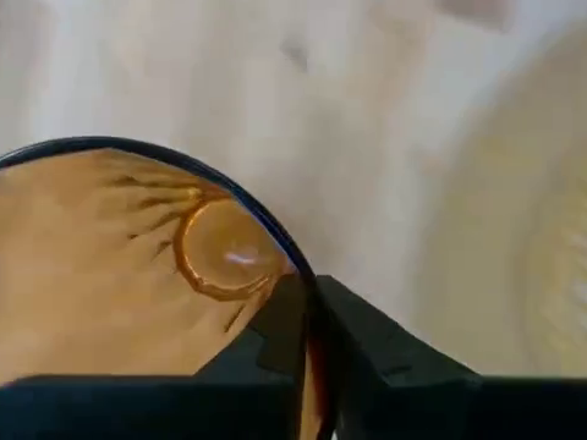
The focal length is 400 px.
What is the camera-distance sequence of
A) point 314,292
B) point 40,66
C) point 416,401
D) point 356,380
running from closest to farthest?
point 416,401, point 356,380, point 314,292, point 40,66

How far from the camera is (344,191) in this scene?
241 millimetres

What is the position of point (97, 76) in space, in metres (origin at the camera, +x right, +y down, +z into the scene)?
(-0.116, -0.085, 0.226)

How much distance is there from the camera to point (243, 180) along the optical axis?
0.237 m

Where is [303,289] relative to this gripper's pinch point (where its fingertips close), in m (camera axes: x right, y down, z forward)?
(-0.001, -0.004, -0.016)

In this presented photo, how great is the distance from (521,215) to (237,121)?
0.180m

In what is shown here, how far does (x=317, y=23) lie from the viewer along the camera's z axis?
0.229 m

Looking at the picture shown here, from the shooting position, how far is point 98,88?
0.744ft

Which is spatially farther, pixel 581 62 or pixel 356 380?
pixel 581 62

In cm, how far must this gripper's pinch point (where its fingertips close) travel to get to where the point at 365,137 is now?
15.1

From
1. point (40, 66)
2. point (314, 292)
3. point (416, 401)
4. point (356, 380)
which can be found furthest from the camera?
point (40, 66)

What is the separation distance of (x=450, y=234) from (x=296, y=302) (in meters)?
0.187

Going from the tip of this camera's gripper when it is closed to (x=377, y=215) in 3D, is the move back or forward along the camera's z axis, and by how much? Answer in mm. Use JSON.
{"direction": "forward", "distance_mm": 134}

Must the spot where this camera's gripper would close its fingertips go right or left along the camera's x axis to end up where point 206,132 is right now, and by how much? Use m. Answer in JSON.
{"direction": "left", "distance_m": 0.056}

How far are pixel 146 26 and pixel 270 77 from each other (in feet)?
0.256

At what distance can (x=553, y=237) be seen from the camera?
0.248m

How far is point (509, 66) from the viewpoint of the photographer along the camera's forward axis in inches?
9.34

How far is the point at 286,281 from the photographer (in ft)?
0.324

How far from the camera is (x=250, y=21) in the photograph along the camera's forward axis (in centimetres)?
22.7

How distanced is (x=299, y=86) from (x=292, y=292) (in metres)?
0.171

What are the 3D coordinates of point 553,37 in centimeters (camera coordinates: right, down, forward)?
(15.0, -10.6, 23.7)

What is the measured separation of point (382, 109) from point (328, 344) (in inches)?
7.18

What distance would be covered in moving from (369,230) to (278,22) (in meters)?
0.133

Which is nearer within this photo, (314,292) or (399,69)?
(314,292)

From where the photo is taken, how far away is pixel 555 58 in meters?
0.238

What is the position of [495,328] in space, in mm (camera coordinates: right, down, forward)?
(127, 68, 254)

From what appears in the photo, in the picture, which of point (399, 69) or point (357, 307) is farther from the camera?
point (399, 69)
